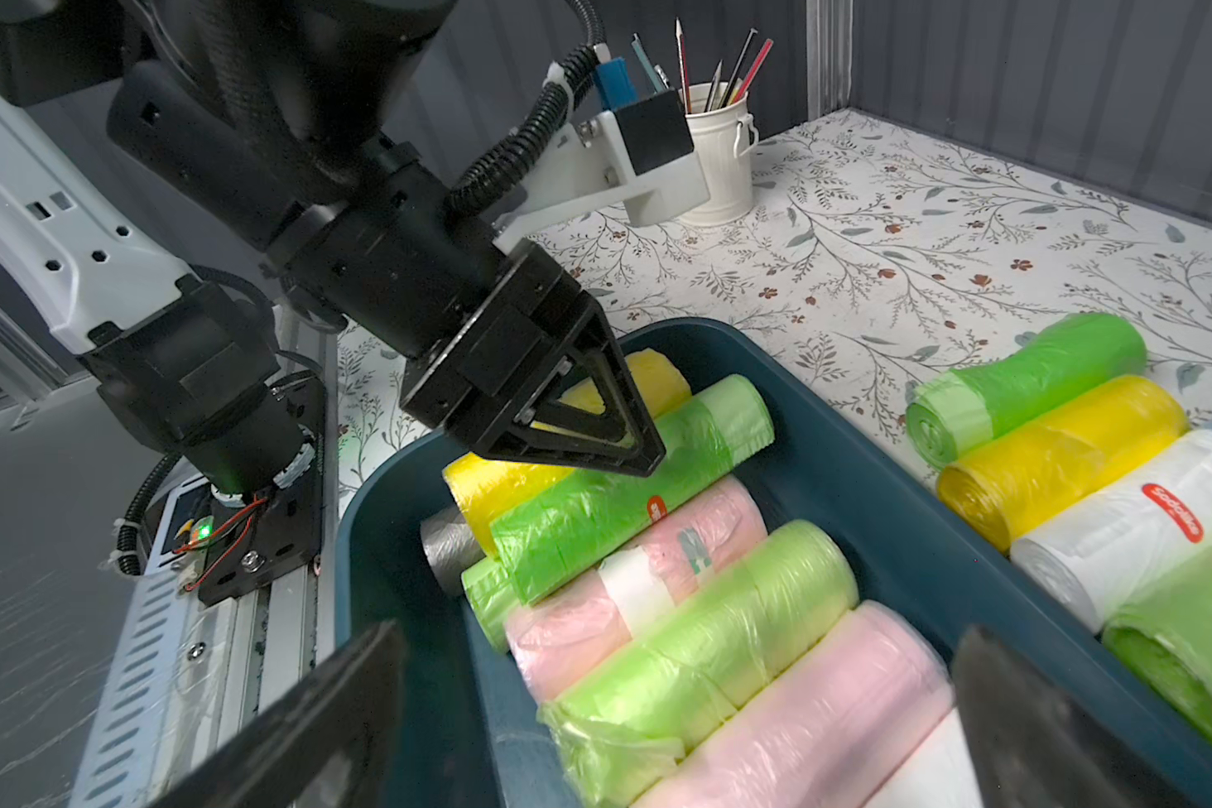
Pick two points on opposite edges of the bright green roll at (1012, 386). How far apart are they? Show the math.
True span ≈ 15.1 cm
Edge pixels: (910, 436), (1133, 328)
Span in the image = √((1133 − 910)² + (436 − 328)²) = 248 px
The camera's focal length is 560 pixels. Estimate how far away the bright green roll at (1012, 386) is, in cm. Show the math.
Distance from the camera = focal length × true span ÷ span in the image = 560 × 15.1 ÷ 248 = 34.1 cm
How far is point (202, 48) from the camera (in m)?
0.12
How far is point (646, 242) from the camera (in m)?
0.61
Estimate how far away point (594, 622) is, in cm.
24.7
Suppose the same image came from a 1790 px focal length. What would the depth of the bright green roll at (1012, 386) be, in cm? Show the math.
Distance from the camera = focal length × true span ÷ span in the image = 1790 × 15.1 ÷ 248 = 109.0 cm
